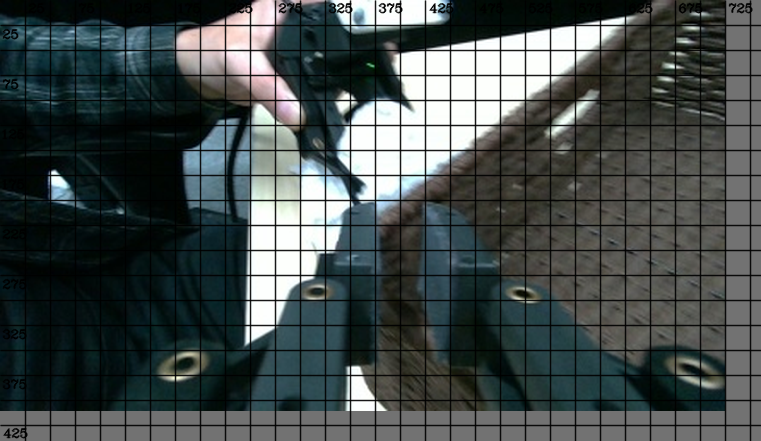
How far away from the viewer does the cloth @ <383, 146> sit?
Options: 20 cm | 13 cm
20 cm
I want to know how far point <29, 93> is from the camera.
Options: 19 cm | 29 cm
29 cm
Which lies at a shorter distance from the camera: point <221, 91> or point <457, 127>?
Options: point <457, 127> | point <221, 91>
point <221, 91>
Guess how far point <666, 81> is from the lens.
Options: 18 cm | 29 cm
29 cm
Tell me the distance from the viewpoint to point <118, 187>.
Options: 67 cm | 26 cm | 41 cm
41 cm
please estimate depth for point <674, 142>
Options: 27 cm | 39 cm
27 cm
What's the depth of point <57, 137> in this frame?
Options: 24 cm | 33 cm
33 cm
